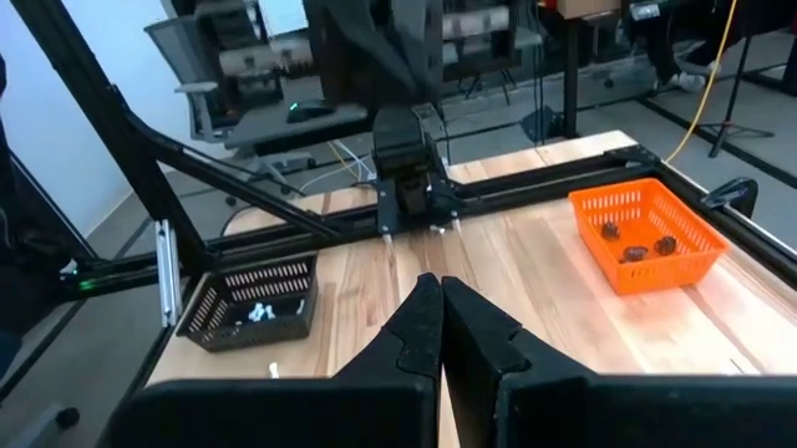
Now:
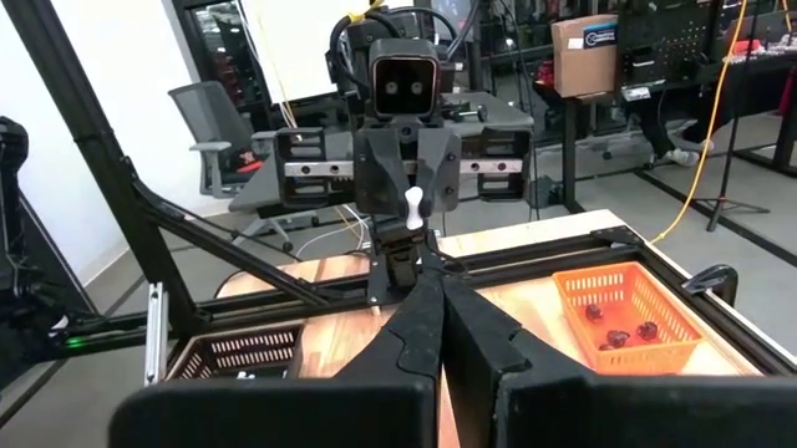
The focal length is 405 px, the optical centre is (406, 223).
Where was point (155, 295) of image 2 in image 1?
[162, 233]
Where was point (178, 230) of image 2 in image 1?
[178, 165]
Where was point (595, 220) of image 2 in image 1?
[608, 141]
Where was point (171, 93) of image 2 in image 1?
[148, 30]
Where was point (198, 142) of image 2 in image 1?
[183, 83]
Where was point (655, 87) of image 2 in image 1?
[665, 4]
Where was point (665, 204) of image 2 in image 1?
[668, 132]
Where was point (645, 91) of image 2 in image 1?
[655, 8]
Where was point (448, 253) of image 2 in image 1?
[457, 180]
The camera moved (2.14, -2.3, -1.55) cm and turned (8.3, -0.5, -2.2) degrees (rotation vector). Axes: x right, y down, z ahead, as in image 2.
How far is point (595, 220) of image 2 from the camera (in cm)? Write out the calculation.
Match in image 1: (608, 141)
Lens distortion: small
With the camera's turn undone = (608, 141) rotated by (-8.3, 0.5, 2.2) degrees = (611, 208)
Parallax in x = 611 - 595 = 16 px
Pixels from centre = 611 - 406 = 205 px
Depth = (focal length · move right - pixels from centre · move ahead) / parallax = (405 · 2.14 - 205 · (-1.55)) / 16 = (866.7 - (-317.75)) / 16 = 1184.45 / 16 = 74.0 cm
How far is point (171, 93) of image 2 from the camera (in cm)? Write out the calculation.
Match in image 1: (148, 30)
Lens distortion: small
With the camera's turn undone = (148, 30) rotated by (-8.3, 0.5, 2.2) degrees = (173, 90)
Parallax in y = 90 - 93 = -3 px, too small to triangulate
Depth ≈ 251.3 cm
